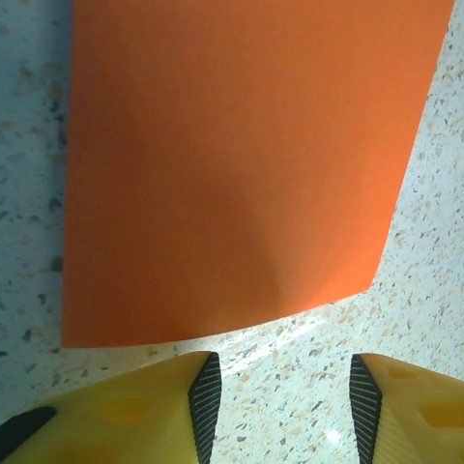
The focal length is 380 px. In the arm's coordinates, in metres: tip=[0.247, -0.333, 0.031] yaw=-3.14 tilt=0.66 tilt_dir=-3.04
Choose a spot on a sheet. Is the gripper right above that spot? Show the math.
Sheet: at (242, 164)
Going straight down, the gripper lands at: (244, 330)
Offset right in the picture ≈ 0.001 m
Offset up in the picture ≈ 0.047 m
Picture right, in the arm's axes = (cos(yaw), sin(yaw)) = (cos(-3.14), sin(-3.14)) = (-1.000, -0.002)
Picture up, in the arm's axes = (-sin(yaw), cos(yaw)) = (0.002, -1.000)
Move = offset right * picture right + offset up * picture up = 0.001 * (-1.000, -0.002) + 0.047 * (0.002, -1.000) = (-0.001, -0.047) m
Target = tip + move = (0.247, -0.333) + (-0.001, -0.047) = (0.246, -0.380) m
Distance to move = sqrt((-0.001)^2 + (-0.047)^2) = 0.047 m
Lined up (within 0.02 m)? 0.047 >= 0.02, so no
